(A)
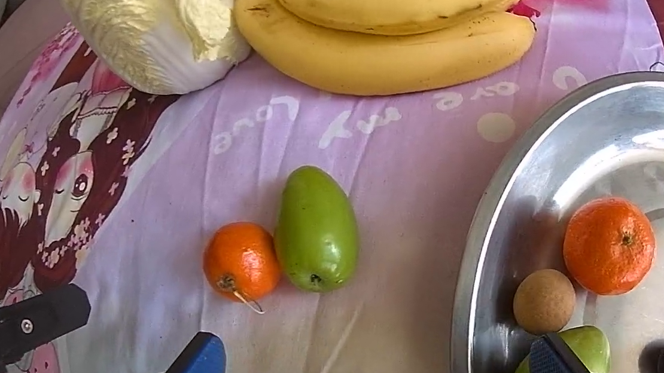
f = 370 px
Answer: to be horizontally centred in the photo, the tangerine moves left.
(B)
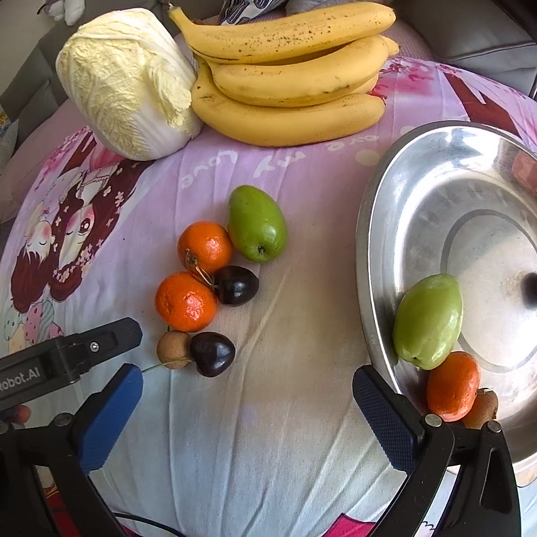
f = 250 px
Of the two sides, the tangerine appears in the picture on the left.
